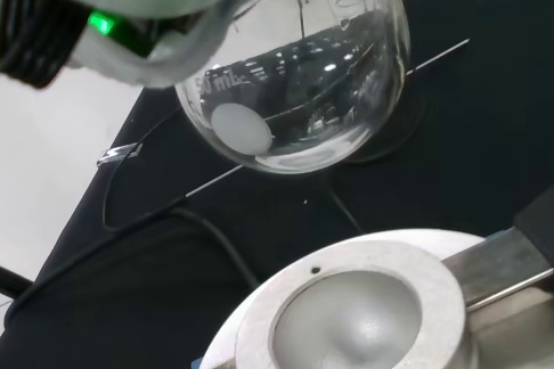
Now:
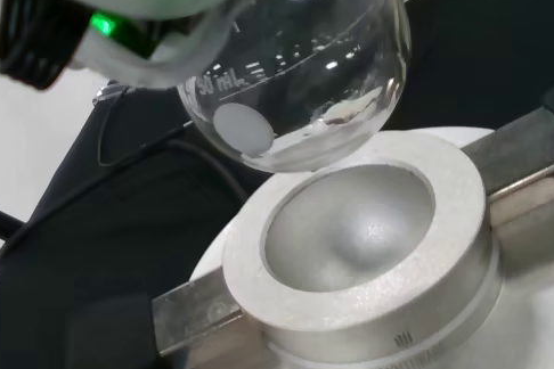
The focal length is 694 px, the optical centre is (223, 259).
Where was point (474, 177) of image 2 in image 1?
[455, 289]
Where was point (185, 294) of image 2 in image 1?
out of view
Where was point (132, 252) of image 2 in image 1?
[138, 316]
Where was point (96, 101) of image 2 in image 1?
[99, 164]
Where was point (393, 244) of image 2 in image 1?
[386, 340]
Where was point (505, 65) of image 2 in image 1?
[485, 149]
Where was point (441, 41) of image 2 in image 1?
[426, 122]
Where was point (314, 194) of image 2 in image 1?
[315, 293]
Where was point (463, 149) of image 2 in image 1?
[444, 262]
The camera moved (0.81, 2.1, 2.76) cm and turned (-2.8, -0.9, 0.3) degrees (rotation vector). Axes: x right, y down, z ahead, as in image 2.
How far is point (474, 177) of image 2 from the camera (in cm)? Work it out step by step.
Same point in image 1: (455, 289)
Lens distortion: small
With the camera's turn undone = (455, 289) rotated by (2.8, 0.9, -0.3) degrees = (467, 254)
Shift in y = 254 - 177 = 77 px
Pixels from centre = 254 - 259 = -5 px
Depth = (focal length · move down - pixels from centre · move ahead) / shift = (694 · 2.1 - (-5) · 2.76) / 77 = (1457.4 - (-13.8)) / 77 = 1471.2 / 77 = 19.1 cm
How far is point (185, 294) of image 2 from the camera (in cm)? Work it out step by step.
Same point in image 1: out of view, so can't triangulate
Depth by eye ≈ 21.7 cm
